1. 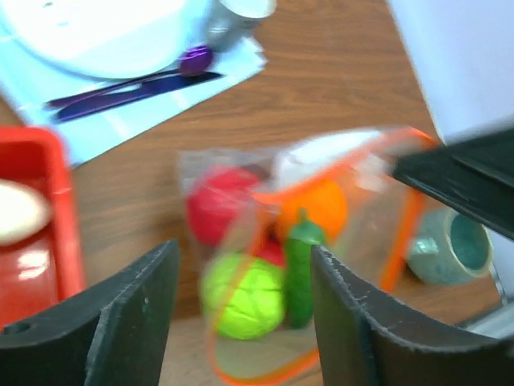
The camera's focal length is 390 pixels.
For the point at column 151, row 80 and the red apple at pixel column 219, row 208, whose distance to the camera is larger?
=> Looks like the point at column 151, row 80.
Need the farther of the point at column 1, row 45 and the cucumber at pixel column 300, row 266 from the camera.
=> the point at column 1, row 45
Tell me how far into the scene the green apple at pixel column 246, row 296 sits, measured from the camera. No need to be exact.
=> Close to 11 inches.
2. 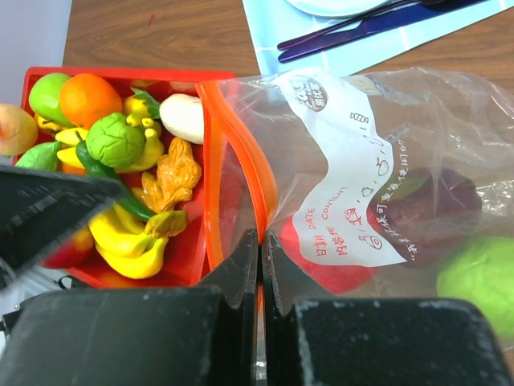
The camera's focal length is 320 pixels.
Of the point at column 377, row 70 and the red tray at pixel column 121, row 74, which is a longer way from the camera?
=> That's the red tray at pixel column 121, row 74.
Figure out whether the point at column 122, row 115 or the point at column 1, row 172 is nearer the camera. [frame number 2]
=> It looks like the point at column 1, row 172 is nearer.
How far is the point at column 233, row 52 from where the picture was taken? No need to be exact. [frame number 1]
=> 21 inches.
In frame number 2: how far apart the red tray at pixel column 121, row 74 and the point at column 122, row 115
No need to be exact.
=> 2 inches
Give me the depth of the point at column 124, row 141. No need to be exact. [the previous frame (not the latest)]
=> Maybe 17 inches.
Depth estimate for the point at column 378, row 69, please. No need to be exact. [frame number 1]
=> It's 26 inches away.
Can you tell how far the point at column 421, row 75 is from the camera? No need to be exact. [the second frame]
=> About 12 inches.
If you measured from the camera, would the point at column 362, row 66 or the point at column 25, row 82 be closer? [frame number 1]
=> The point at column 25, row 82 is closer to the camera.
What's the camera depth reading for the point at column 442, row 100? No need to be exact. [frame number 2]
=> It's 12 inches away.
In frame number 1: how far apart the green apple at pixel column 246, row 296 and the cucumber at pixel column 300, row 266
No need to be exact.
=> I get 2 inches.
